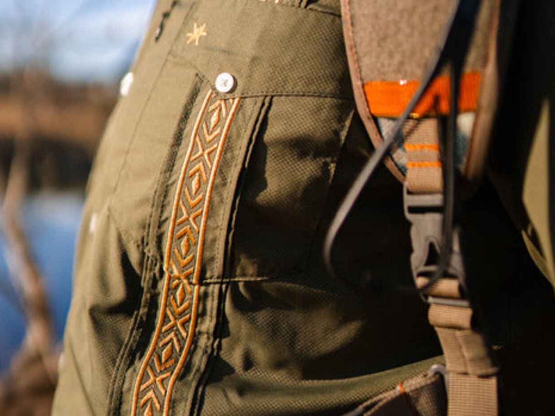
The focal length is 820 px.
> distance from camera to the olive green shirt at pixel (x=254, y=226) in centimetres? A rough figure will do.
42
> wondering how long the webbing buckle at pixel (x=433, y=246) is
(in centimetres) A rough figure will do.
6
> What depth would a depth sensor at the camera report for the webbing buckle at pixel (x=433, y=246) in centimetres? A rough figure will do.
38
